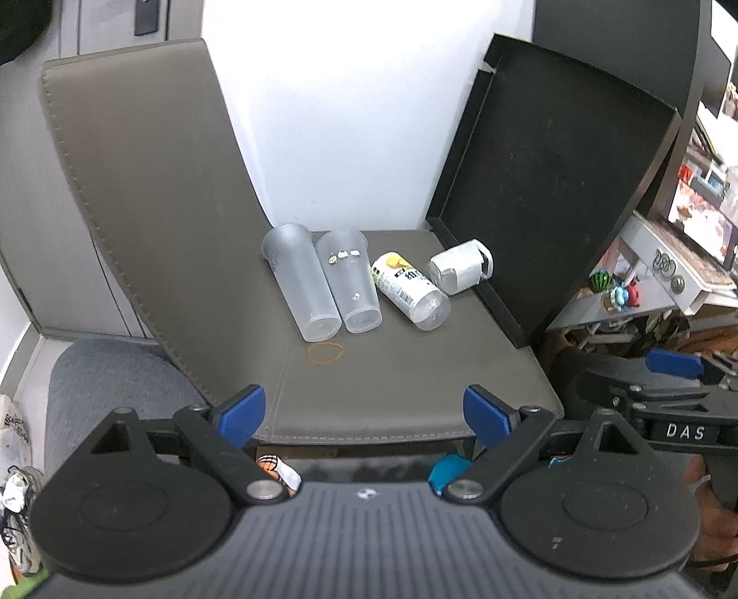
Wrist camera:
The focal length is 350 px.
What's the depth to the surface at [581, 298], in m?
0.435 m
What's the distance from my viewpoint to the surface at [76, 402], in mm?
164 mm
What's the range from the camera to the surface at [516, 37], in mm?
423 mm
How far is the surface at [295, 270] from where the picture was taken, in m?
0.487 m
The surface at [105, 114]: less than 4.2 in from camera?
no
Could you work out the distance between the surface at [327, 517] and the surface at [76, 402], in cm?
21.9 cm
